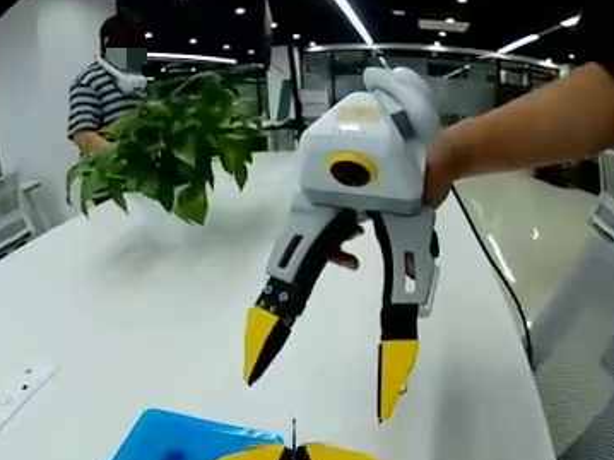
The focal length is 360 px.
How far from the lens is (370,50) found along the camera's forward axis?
5504 millimetres

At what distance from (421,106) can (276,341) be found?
165mm

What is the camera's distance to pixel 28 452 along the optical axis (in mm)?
233

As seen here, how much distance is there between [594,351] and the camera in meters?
0.292

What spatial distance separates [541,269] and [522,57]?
4.690 m

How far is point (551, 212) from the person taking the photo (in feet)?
10.891

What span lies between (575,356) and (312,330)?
33.2cm

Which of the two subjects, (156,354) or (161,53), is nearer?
(156,354)

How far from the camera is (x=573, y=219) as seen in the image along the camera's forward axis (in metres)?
3.150

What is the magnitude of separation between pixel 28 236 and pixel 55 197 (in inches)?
20.51

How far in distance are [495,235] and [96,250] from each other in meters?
2.908

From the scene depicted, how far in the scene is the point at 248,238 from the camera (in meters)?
0.737

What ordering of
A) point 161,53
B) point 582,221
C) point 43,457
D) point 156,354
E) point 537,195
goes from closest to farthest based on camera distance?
point 43,457, point 156,354, point 582,221, point 537,195, point 161,53

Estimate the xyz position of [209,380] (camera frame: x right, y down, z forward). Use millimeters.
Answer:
(-106, 161, 355)

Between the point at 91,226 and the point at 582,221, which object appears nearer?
the point at 91,226

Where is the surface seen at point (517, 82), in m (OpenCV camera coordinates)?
(3.543, -2.623, 5.040)

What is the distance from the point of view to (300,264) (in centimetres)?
23.4

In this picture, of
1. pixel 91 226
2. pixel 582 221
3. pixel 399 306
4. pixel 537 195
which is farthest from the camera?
pixel 537 195

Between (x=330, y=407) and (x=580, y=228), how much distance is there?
3806 millimetres

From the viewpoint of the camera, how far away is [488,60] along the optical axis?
5083 mm

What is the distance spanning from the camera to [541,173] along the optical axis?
14.185 feet

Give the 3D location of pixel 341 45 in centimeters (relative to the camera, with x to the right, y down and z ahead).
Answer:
(58.7, -311.2, 548.1)

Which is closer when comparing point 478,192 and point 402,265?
point 402,265
